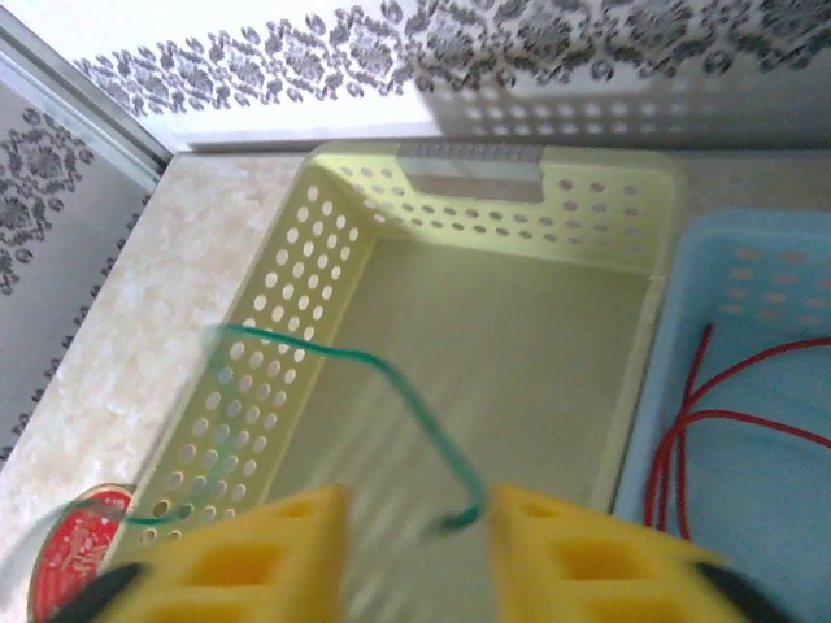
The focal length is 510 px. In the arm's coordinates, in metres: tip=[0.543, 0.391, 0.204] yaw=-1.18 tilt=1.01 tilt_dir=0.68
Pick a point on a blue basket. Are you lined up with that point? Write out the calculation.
Blue basket: at (751, 275)
Spot straight below the gripper: (571, 558)
Offset right in the image ≈ 0.096 m
Offset up in the image ≈ 0.102 m
Image right, in the arm's axes = (cos(yaw), sin(yaw)) = (cos(-1.18), sin(-1.18)) = (0.381, -0.925)
Image up, in the arm's axes = (-sin(yaw), cos(yaw)) = (0.925, 0.381)
Move = offset right · image right + offset up · image up = 0.096 · (0.381, -0.925) + 0.102 · (0.925, 0.381) = (0.131, -0.050) m
Goal = tip + move = (0.543, 0.391) + (0.131, -0.050) = (0.674, 0.341) m
Distance to move = √(0.131² + (-0.050)²) = 0.140 m
Lined up (within 0.02 m)? 0.140 ≥ 0.02, so no
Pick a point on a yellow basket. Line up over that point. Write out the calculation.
Yellow basket: at (497, 269)
Spot straight below the gripper: (571, 558)
Offset right in the image ≈ -0.020 m
Offset up in the image ≈ 0.164 m
Image right, in the arm's axes = (cos(yaw), sin(yaw)) = (cos(-1.18), sin(-1.18)) = (0.381, -0.925)
Image up, in the arm's axes = (-sin(yaw), cos(yaw)) = (0.925, 0.381)
Move = offset right · image right + offset up · image up = -0.020 · (0.381, -0.925) + 0.164 · (0.925, 0.381) = (0.144, 0.081) m
Goal = tip + move = (0.543, 0.391) + (0.144, 0.081) = (0.687, 0.472) m
Distance to move = √(0.144² + 0.081²) = 0.165 m
Lined up before the move (within 0.02 m)? 0.165 ≥ 0.02, so no
